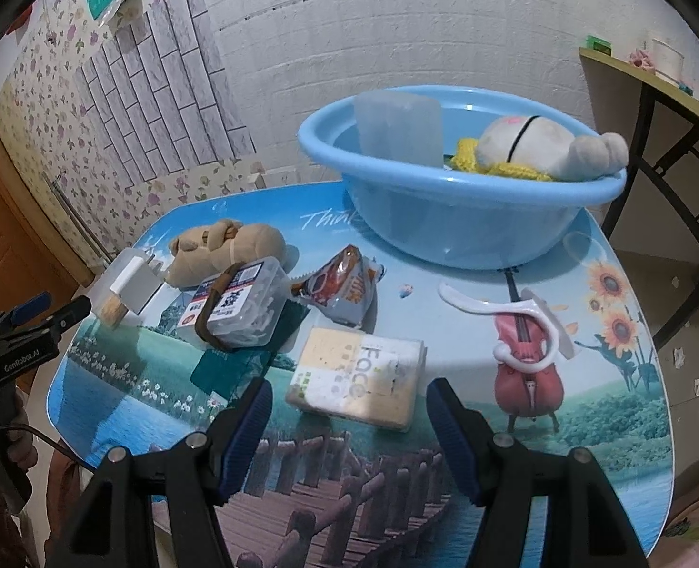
Operator: Find a blue basin and give the pixel.
Robot: (x=448, y=212)
Operator: Estimate how far from the lens point (x=584, y=279) is.
Robot: Roughly 17.5 cm.
Operator: From where the camera sits, does point (x=357, y=553) lie nearer than point (x=337, y=225)? True or false?
Robot: True.
Operator: Say the depth of the white plush toy.
Robot: Roughly 13.0 cm.
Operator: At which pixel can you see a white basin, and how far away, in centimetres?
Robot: I can't find the white basin in this picture.
Operator: Estimate the camera's range to the labelled plastic box.
Robot: Roughly 14.7 cm.
Operator: Find the distance between the white hook and the camera.
Robot: Roughly 15.7 cm.
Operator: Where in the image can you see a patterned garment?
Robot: I don't see any patterned garment in this image.
